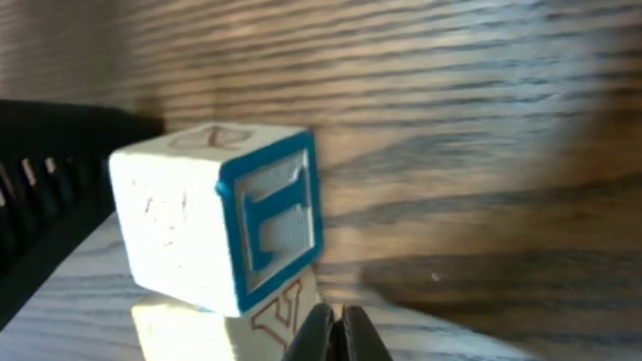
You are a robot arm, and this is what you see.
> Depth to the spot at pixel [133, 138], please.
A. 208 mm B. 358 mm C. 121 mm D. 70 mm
C
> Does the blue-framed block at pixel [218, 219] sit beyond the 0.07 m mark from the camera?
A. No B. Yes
B
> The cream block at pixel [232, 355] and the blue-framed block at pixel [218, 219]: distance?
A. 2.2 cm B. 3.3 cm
B
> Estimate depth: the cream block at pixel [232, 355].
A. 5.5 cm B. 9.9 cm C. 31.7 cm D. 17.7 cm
B
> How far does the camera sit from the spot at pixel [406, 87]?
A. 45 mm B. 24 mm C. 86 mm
C
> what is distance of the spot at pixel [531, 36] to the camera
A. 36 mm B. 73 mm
B
